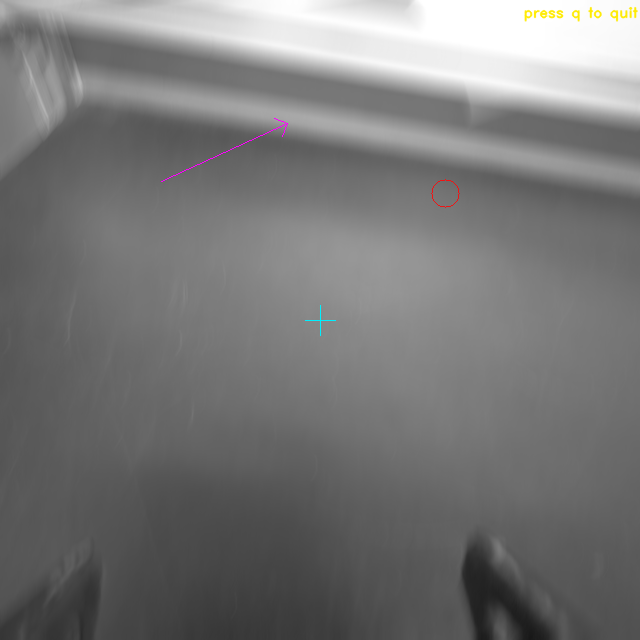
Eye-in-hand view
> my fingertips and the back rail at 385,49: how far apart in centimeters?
32.5
